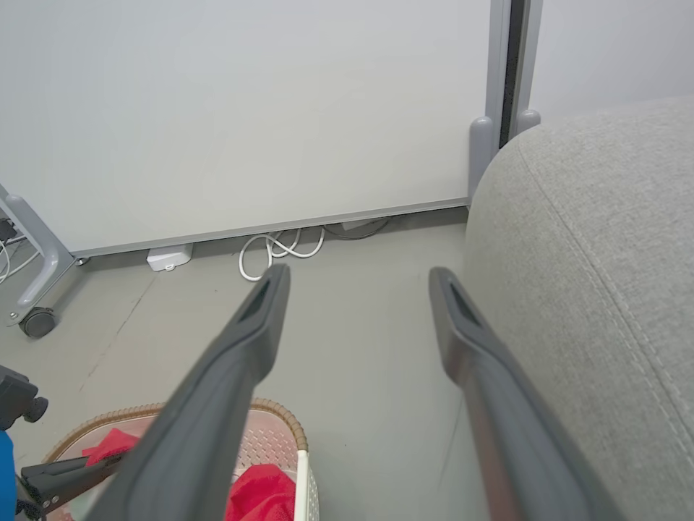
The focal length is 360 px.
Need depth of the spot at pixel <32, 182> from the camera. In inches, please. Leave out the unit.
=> 28.0
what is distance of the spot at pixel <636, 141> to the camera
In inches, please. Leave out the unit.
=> 9.8
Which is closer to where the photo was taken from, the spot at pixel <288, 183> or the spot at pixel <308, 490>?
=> spot at pixel <308, 490>
